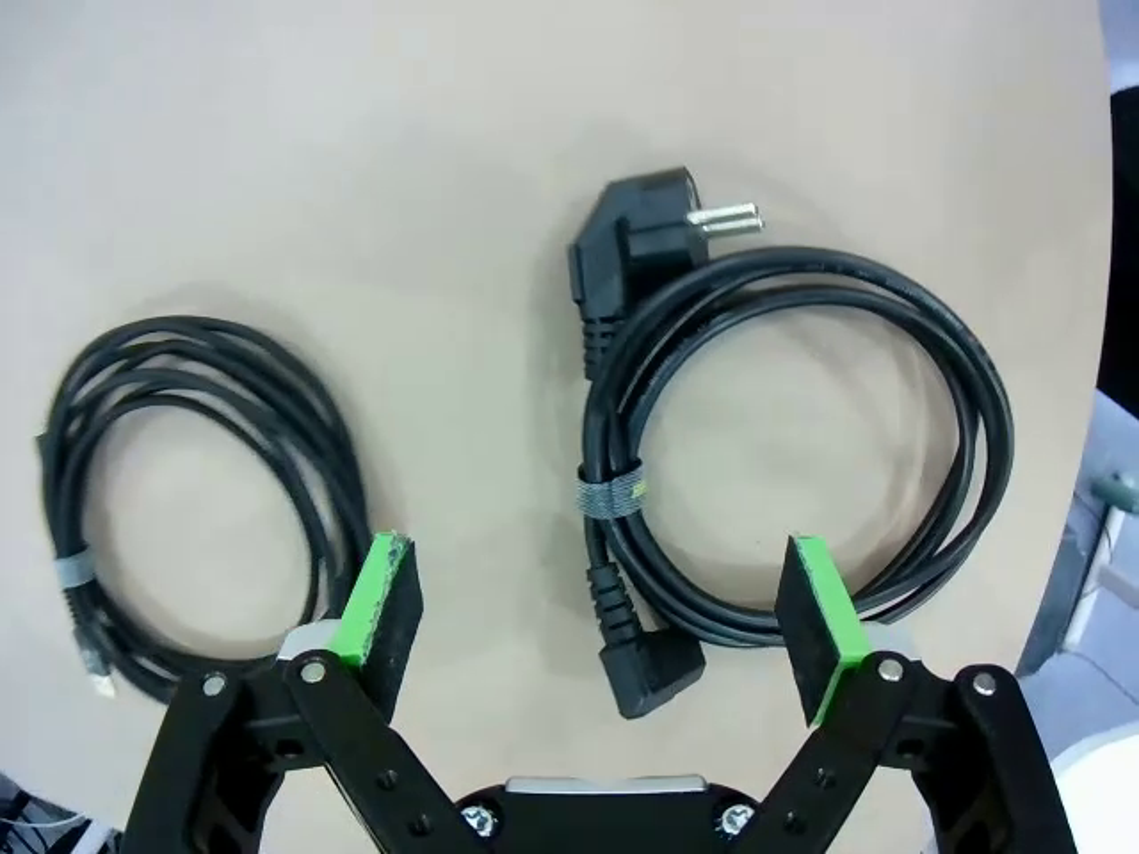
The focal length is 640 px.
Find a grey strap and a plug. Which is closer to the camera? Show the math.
Grey strap: at (614, 499), depth ≈ 19.2 cm
Plug: at (646, 232), depth ≈ 16.6 cm
Depths: 16.6 < 19.2
Closer: plug
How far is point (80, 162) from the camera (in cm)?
17.7
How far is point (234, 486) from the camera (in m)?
0.212
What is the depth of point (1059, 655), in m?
1.245
